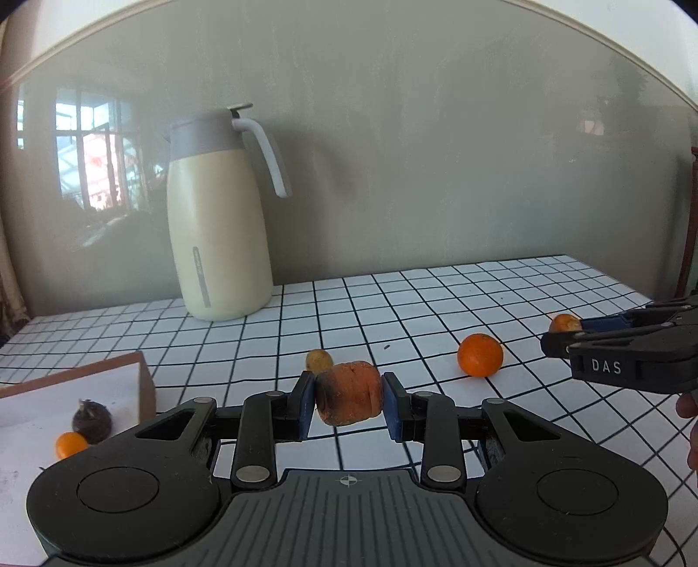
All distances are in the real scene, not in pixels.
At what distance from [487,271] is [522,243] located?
0.498ft

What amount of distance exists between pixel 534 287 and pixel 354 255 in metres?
0.31

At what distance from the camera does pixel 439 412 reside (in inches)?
3.52

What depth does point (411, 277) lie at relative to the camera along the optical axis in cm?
51.9

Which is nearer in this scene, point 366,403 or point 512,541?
point 512,541

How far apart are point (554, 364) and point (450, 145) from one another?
1.332 ft

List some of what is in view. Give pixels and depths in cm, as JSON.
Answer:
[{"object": "jug", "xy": [218, 236], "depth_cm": 37.7}, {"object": "orange", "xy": [480, 354], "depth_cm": 27.3}, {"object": "carrot chunk", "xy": [348, 391], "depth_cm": 13.2}]

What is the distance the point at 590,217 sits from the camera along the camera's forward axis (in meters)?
0.60

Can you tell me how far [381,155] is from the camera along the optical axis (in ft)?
1.65

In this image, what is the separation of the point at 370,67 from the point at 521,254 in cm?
46.4

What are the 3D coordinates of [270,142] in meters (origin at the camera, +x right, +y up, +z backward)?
(-0.097, 0.195, -0.359)

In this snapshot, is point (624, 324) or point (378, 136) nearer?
point (624, 324)

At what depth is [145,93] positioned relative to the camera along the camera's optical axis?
392 millimetres

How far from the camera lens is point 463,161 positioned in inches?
20.55

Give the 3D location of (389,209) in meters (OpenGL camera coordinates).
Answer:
(0.068, 0.158, -0.539)

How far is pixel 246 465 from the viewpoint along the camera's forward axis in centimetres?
6.4

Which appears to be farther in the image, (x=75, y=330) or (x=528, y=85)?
(x=528, y=85)

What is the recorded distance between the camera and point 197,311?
0.41 m
